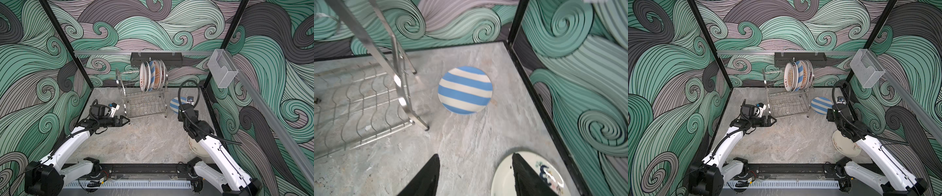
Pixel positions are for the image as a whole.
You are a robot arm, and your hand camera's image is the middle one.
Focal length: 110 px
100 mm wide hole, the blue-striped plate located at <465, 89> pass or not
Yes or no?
no
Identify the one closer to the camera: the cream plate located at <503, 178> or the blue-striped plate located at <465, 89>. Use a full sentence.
For the cream plate located at <503, 178> versus the blue-striped plate located at <465, 89>, closer to the camera is the cream plate.
